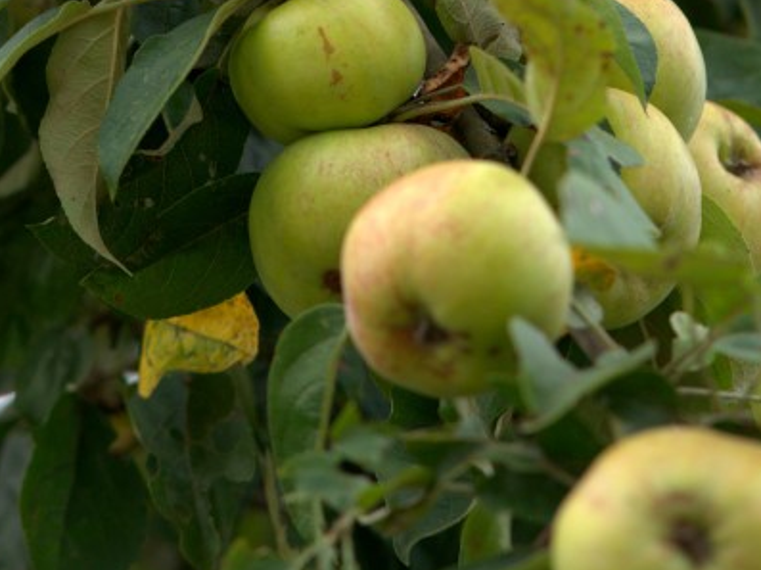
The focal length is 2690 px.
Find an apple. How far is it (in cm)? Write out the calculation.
Pixel: (650, 192)
Endpoints: (629, 323), (645, 104)
Span in the image = sqrt((645 - 629)^2 + (323 - 104)^2) = 220 px
Real span: about 6.3 cm
Distance from the camera = focal length * real span / span in the image = 2690 * 6.3 / 220 = 77.0 cm
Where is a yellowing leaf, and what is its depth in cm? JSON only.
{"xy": [554, 47], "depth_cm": 72.5}
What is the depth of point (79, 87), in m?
0.829
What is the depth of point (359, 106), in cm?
78.5
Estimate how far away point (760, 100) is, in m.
0.953
